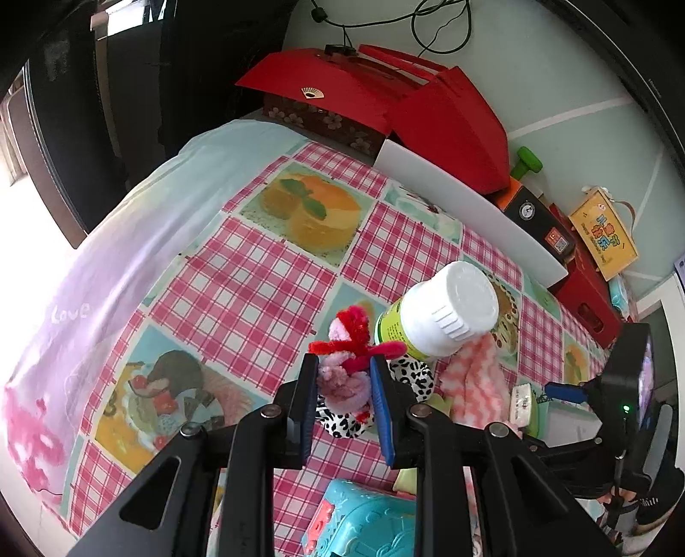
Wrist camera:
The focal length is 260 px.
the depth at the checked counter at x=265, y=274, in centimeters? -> 22.5 centimeters
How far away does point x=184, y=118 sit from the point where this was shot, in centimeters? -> 37.9 centimeters
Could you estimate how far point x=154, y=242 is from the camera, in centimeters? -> 19.8 centimeters
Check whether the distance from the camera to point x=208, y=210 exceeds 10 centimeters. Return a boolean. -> true
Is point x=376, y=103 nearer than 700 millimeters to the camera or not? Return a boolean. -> true
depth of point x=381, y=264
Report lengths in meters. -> 0.268 meters
